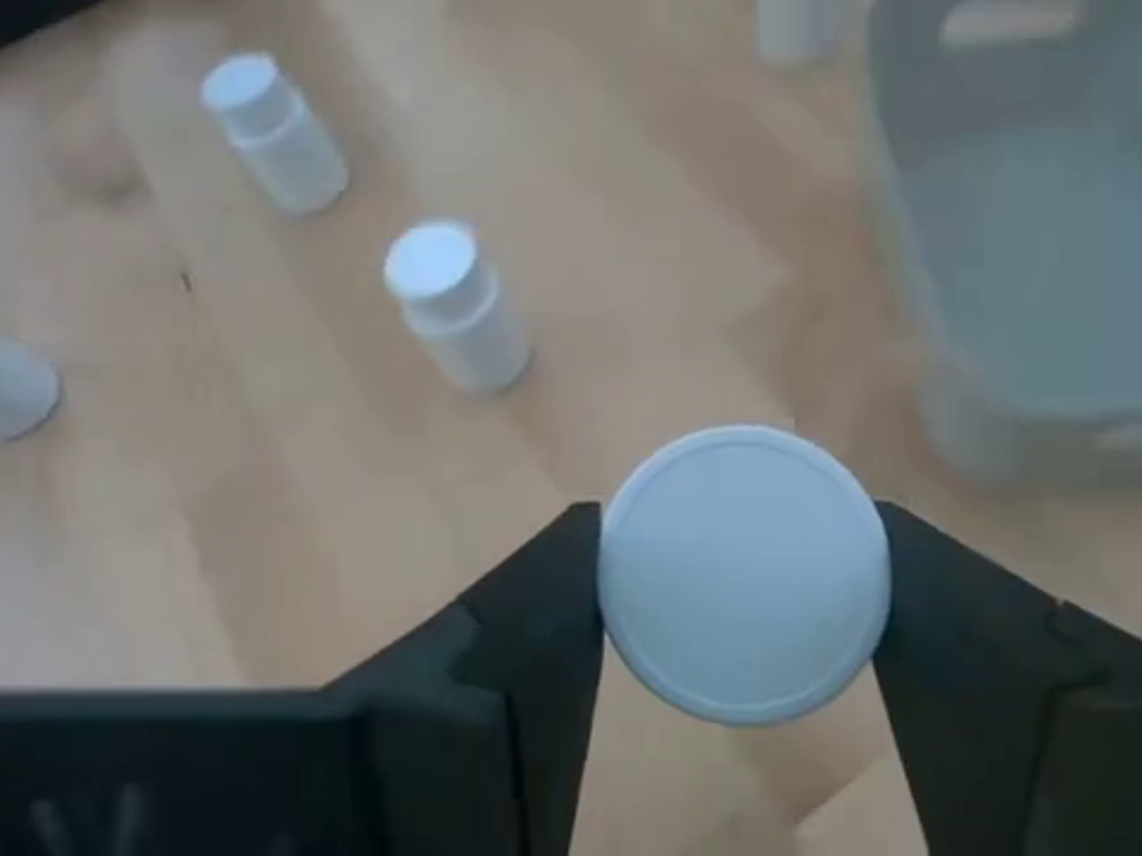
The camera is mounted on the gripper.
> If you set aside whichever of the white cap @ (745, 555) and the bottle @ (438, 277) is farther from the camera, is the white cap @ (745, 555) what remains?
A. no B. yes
B
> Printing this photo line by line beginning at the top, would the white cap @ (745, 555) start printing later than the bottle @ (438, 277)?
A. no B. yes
B
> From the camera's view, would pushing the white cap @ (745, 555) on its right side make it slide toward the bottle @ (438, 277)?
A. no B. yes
B
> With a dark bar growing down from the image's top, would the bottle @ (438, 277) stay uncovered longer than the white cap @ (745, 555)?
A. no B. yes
A
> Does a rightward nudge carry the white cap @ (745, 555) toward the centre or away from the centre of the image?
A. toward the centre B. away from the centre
B
